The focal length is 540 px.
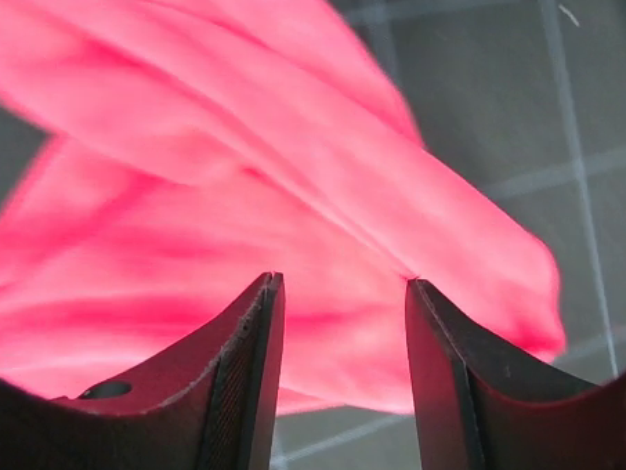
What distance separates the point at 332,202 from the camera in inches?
10.58

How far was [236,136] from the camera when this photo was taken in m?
0.251

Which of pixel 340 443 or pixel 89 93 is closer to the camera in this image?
pixel 89 93

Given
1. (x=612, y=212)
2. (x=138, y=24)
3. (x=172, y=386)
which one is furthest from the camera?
(x=612, y=212)

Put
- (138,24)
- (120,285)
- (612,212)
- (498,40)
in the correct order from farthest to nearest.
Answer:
1. (612,212)
2. (498,40)
3. (120,285)
4. (138,24)

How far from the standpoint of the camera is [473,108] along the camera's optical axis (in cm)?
29.7

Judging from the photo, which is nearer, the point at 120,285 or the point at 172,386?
the point at 172,386

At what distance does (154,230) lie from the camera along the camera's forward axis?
26.6cm

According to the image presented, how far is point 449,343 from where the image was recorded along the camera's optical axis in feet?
0.312

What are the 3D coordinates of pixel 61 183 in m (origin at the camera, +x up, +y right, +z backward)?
(0.024, -0.117, -0.261)

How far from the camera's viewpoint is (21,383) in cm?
25.9

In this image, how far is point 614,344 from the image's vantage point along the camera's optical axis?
1.067 ft

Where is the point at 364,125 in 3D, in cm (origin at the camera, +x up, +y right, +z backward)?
(5.4, 2.5, -26.6)

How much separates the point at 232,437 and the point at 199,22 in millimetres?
216

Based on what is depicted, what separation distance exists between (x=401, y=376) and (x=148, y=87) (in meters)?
0.190

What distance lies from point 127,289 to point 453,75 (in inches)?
8.02

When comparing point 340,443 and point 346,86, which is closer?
point 346,86

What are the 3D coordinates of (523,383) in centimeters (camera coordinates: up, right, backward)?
(-2.1, 2.9, -7.3)

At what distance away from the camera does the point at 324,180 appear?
0.263 metres

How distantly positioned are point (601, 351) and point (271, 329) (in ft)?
0.916

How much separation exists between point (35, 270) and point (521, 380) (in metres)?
0.238

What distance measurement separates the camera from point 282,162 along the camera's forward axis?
26.1 cm

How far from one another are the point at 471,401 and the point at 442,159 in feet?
0.789
